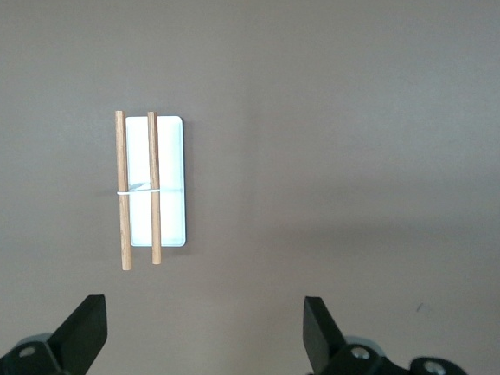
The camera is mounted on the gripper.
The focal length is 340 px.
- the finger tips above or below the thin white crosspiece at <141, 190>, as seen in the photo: below
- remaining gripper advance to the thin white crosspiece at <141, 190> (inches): 14.4
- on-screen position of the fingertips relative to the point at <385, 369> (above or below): above
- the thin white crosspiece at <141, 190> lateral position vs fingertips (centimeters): left 12.3
